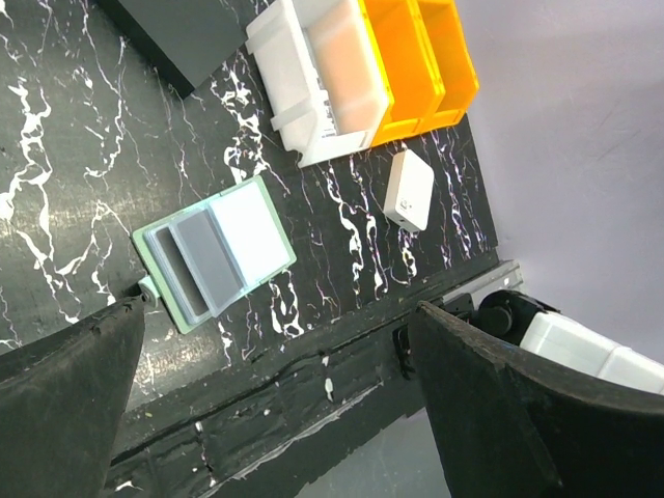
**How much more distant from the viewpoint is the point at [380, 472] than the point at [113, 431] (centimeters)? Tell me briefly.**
43.8 cm behind.

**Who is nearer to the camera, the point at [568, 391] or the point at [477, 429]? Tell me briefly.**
Pretty sure it's the point at [568, 391].

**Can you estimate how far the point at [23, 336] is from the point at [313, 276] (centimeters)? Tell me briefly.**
Looks like 30.2 cm.

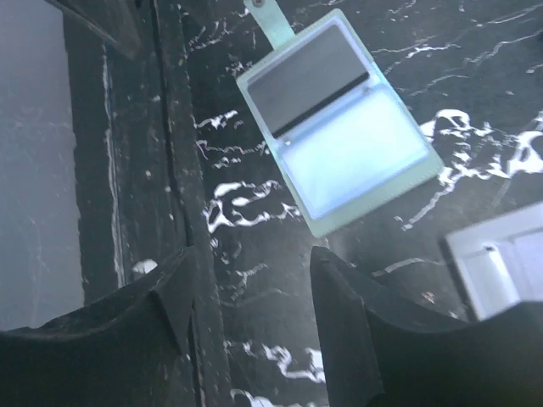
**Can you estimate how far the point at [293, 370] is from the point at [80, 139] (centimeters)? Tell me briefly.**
Looks like 31.7 cm.

